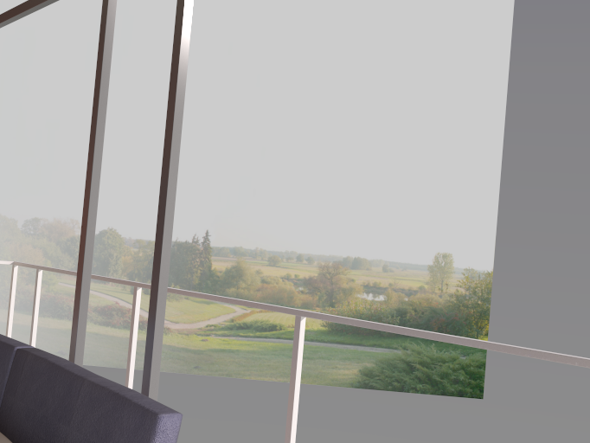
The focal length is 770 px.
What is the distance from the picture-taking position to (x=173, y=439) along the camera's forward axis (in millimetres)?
1680

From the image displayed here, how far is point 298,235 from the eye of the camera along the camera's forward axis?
21.9 meters

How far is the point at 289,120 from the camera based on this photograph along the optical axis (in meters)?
22.0

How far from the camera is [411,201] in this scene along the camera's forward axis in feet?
72.3

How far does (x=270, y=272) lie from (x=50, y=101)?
7963mm

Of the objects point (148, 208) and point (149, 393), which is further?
point (148, 208)

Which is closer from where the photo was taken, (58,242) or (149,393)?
(149,393)

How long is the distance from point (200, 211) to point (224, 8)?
5.90 meters

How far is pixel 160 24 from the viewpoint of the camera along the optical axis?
22.1 m

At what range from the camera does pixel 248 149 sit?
2197 cm

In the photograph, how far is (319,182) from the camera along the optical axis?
21991mm

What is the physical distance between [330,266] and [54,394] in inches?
786

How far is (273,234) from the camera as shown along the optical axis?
862 inches

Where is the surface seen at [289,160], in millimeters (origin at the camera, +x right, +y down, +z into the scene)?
(-161, -1746, 21992)

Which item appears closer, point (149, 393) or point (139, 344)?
point (149, 393)

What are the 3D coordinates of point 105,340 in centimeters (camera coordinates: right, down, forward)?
(-539, 338, 2165)

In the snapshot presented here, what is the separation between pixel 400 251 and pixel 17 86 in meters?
11.9

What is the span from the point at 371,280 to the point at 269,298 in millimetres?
2958

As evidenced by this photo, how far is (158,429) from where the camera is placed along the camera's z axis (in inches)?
65.2

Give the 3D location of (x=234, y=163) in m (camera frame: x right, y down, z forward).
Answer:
(-1.75, -1.67, 21.95)

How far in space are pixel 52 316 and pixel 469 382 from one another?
12.0 m
